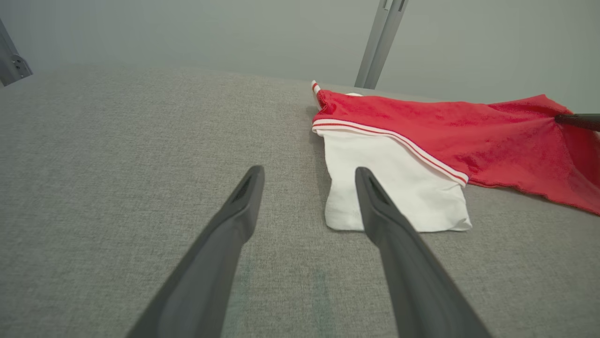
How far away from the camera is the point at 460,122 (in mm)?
284

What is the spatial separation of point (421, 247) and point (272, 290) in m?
0.104

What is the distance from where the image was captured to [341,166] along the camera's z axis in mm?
206

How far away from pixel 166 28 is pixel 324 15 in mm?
409

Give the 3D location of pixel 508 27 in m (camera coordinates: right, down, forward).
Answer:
(0.596, -0.382, 0.619)

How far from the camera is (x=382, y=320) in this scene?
0.136 meters

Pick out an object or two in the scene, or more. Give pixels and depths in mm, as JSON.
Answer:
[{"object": "post", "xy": [381, 42], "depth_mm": 640}]

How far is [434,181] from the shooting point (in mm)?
212

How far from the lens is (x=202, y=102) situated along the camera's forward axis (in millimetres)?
275

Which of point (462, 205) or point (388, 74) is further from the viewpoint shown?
point (388, 74)

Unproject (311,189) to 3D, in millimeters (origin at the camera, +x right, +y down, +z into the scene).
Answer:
(10, 24, 196)

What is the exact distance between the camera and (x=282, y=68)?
26.09 inches

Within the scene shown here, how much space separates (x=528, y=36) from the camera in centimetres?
63.6

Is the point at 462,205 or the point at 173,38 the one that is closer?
the point at 462,205

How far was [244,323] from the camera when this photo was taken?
125 mm

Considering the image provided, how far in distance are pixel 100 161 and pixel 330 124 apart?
20.5 centimetres

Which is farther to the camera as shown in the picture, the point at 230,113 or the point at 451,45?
the point at 451,45

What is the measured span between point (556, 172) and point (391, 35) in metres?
0.525
